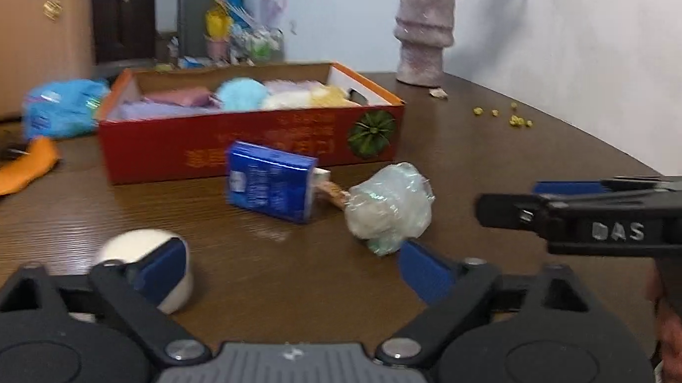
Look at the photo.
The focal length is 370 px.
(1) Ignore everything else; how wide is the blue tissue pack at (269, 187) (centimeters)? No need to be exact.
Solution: Roughly 8 centimeters
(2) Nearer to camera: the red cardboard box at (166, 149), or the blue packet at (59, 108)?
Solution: The red cardboard box
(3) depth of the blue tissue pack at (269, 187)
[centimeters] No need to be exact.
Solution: Roughly 31 centimeters
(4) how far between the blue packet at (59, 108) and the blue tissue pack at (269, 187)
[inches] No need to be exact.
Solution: Roughly 14 inches
